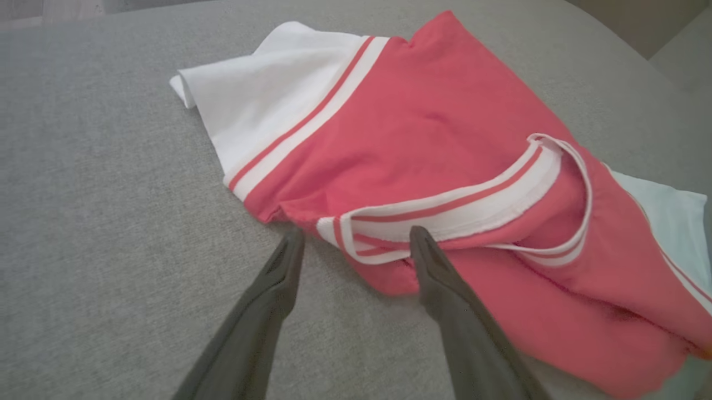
### distance from the garment at (434, 138) to point (550, 29)? I need it in centimetres.
approximately 34.2 cm

### Next, the distance between point (487, 343) and point (120, 244). I need it in centimetres.
approximately 15.4 cm

### Which one is farther, camera-wise: point (444, 111) or point (391, 386)?
point (444, 111)

### Need depth of point (487, 343) from the camera. I need it in centimetres.
approximately 6.1 cm

### Compute the depth of the garment at (434, 138) in camera coordinates. I need it in centimetres.
approximately 15.9 cm

### Point (550, 29) nearer to the lens than point (120, 244)? (yes/no)
no

